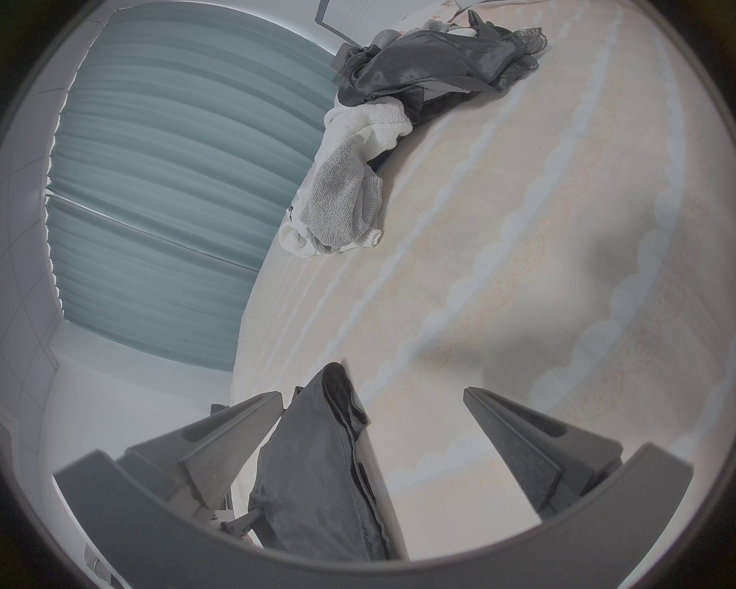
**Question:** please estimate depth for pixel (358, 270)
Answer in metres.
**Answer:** Roughly 0.231 metres from the viewpoint.

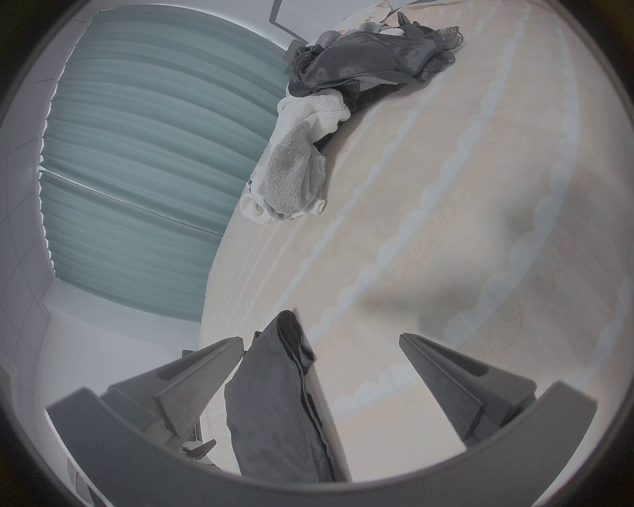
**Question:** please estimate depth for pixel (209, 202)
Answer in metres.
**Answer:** Roughly 1.345 metres from the viewpoint.

